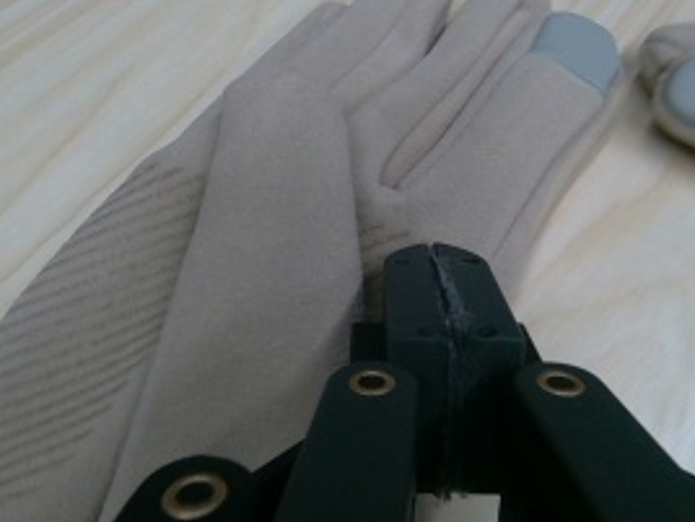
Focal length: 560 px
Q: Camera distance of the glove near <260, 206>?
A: The depth is 10.7 centimeters.
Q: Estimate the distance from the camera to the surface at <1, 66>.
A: That's 15.2 centimeters.
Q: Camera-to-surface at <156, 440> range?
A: Somewhere near 9.1 centimeters.
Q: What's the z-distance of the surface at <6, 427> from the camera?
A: The depth is 9.3 centimeters.
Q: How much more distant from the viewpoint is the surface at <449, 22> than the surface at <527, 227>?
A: 4.9 centimeters, approximately.
